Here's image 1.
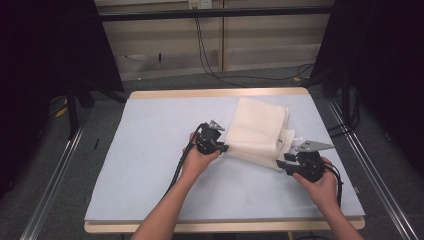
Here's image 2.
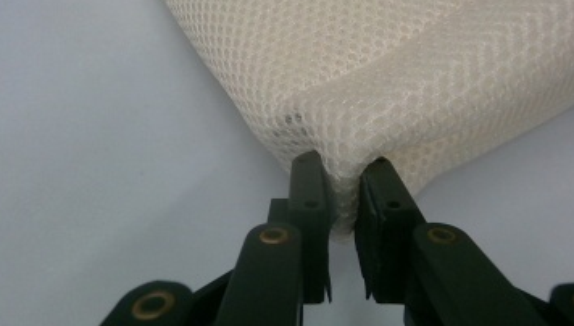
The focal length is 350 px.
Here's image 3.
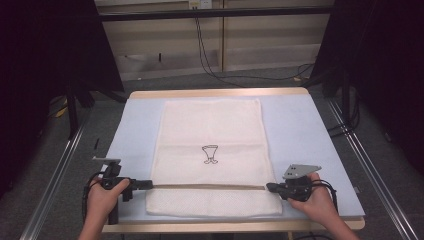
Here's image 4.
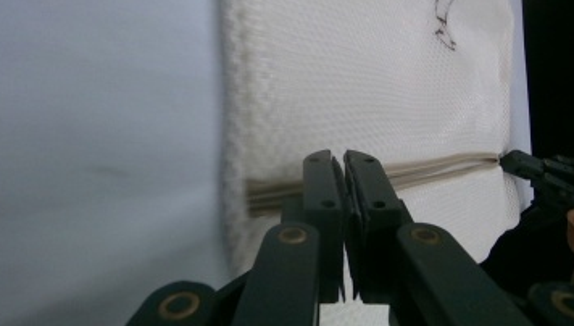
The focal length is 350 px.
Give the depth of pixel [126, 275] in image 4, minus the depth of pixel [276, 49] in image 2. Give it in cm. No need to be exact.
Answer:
-2
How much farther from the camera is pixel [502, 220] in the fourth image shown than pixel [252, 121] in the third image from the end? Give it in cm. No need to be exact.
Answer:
25
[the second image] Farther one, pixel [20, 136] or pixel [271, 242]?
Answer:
pixel [20, 136]
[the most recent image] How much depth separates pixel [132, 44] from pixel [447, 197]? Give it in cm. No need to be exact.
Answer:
17
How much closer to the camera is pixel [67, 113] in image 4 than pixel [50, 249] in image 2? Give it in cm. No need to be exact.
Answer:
4
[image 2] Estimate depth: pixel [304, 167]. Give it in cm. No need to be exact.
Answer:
10
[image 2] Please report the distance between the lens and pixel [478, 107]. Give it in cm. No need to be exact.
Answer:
9
